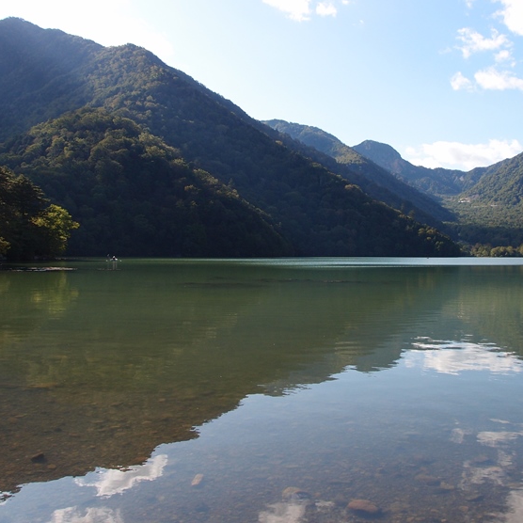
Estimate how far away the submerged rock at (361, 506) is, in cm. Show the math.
Edges: (347, 504), (380, 511)
Physical size ≈ 34.8 cm
Size in the image = √((380 - 347)² + (511 - 504)²) = 34 px
Focal length ≈ 570 px
Distance = focal length · physical size / size in the image = 570 · 34.8 / 34 = 583.4 cm
